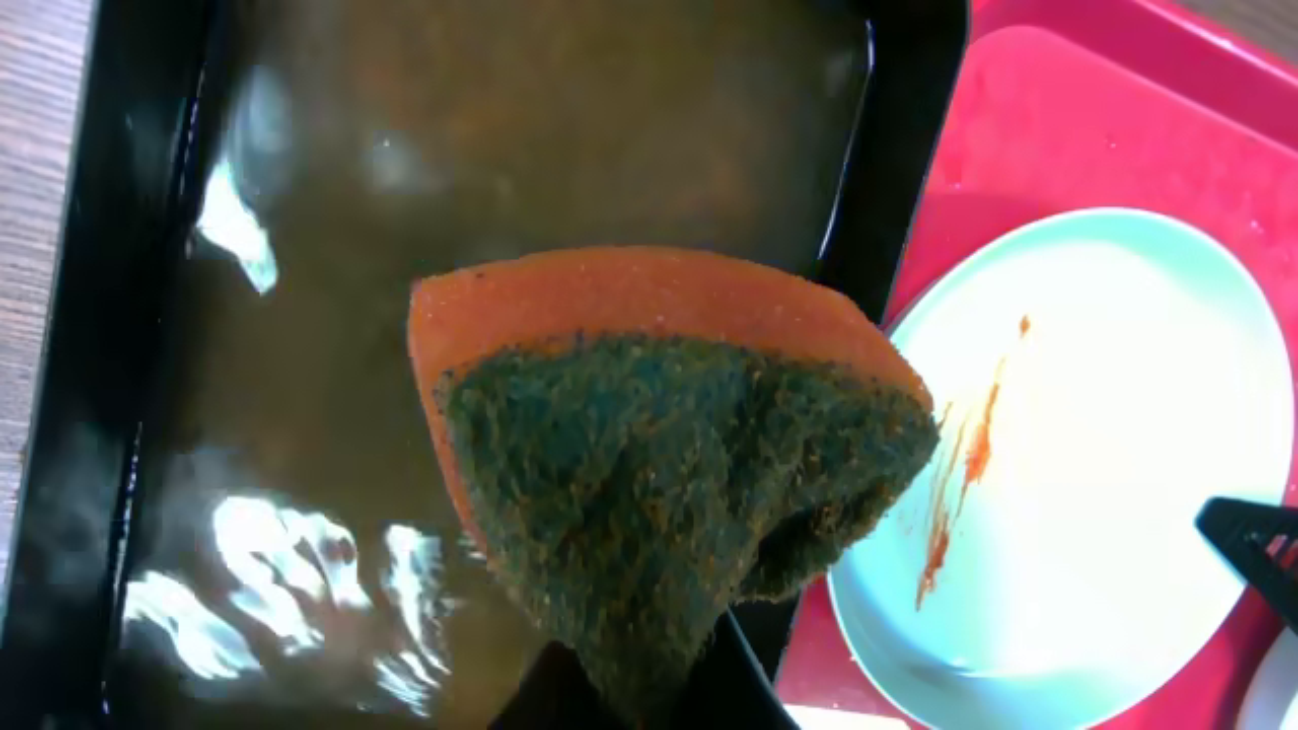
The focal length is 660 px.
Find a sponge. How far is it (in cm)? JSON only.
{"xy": [670, 447], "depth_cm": 6.7}
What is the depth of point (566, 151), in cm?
18.2
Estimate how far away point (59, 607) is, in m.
0.157
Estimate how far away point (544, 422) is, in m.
0.066
